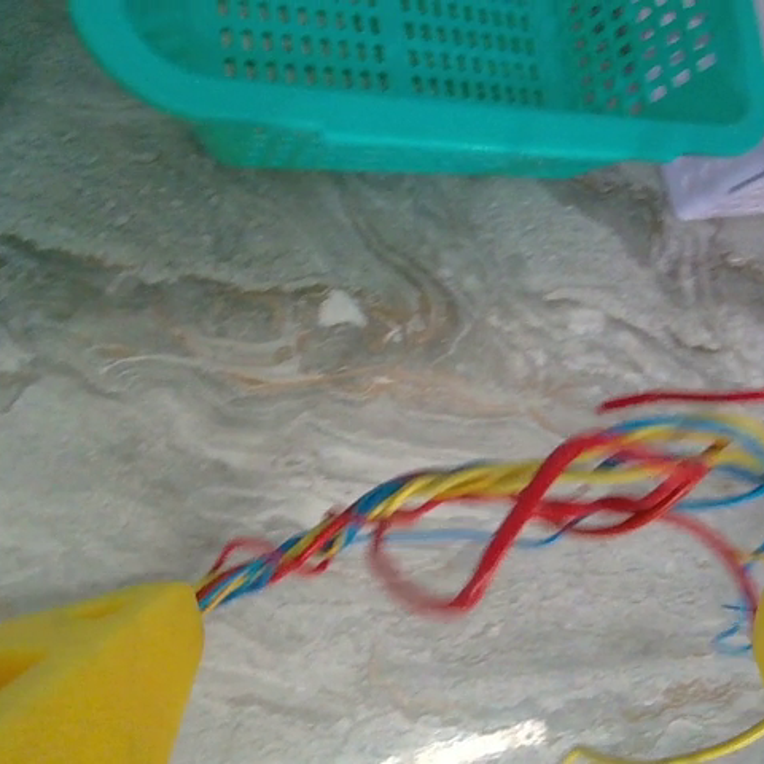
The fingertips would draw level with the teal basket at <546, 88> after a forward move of 0.317 m.
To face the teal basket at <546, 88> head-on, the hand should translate 0.039 m to the right and 0.071 m up.
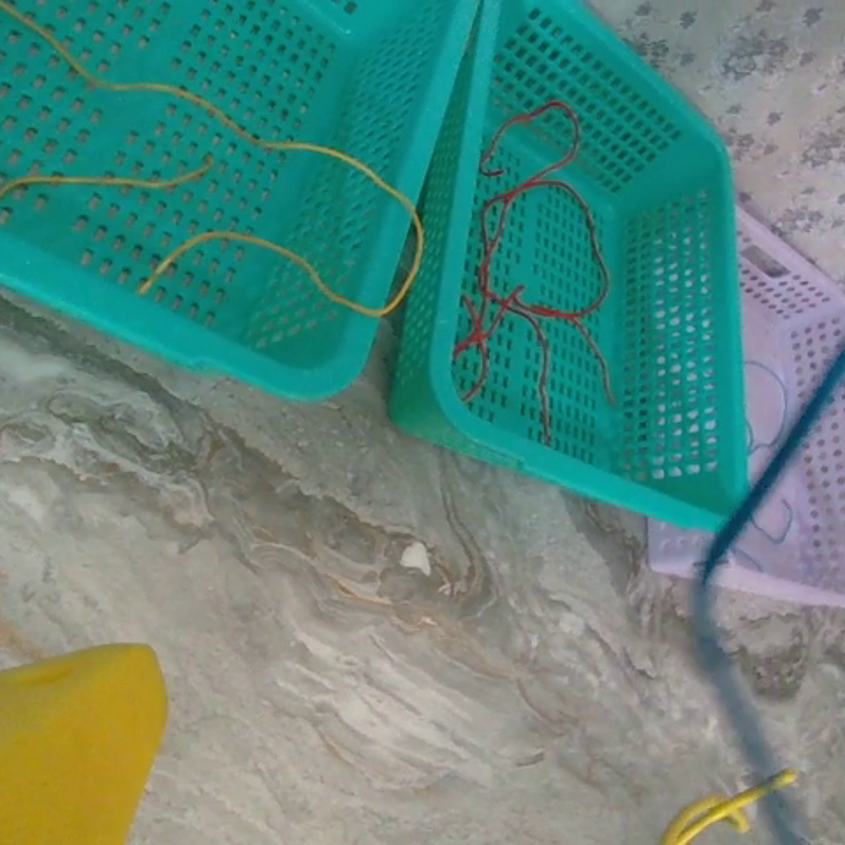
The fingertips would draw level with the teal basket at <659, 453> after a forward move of 0.384 m.
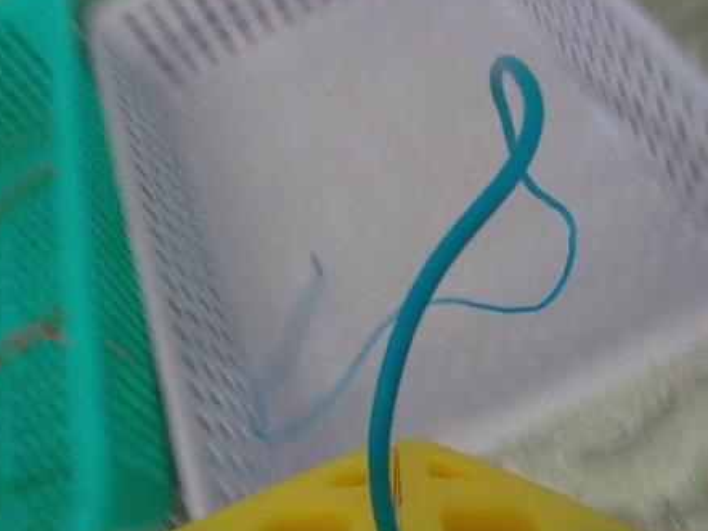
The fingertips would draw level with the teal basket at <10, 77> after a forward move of 0.351 m.
